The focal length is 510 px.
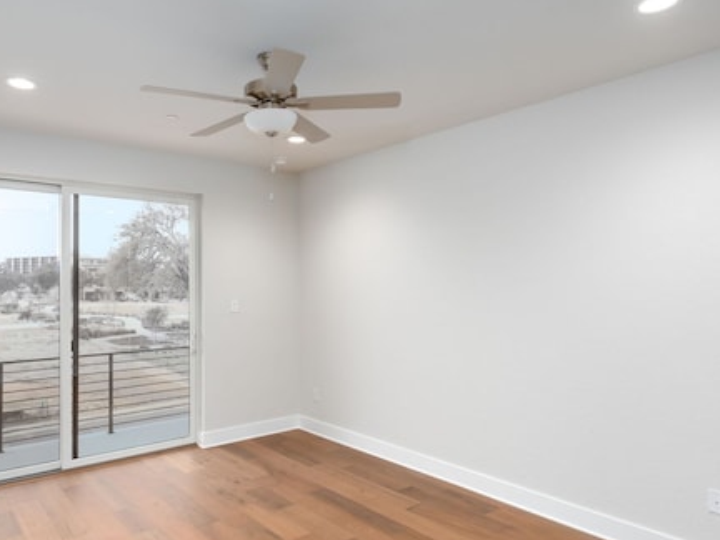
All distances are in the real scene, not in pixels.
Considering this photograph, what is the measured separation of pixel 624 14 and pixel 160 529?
3.70 meters

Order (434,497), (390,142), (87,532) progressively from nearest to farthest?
(87,532)
(434,497)
(390,142)

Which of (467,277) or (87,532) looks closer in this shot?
(87,532)

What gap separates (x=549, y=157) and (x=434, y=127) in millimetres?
912

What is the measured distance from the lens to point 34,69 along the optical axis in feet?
8.63

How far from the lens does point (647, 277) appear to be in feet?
10.2

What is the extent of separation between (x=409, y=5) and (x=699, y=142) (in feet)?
5.80

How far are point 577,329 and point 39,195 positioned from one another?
13.5 ft

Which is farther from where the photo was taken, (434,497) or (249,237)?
(249,237)

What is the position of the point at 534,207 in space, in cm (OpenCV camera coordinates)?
(115, -41, 360)

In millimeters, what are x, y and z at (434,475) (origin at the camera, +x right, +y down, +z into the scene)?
(567, 1631, 4086)

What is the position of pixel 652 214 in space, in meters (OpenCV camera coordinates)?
(1.62, -0.31, 3.09)

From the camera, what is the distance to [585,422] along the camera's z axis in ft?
10.9

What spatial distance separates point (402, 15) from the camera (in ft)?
7.71

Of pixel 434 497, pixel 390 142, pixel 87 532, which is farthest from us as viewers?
pixel 390 142

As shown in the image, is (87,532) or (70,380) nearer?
(87,532)

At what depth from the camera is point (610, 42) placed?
2.73 metres

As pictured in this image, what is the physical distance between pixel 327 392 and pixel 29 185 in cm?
324

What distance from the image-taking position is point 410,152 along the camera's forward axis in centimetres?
435

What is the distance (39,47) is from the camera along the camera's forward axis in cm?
240

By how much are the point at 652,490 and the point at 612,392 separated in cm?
55

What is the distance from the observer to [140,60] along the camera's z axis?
262 cm

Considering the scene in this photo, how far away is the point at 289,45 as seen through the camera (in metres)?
2.56
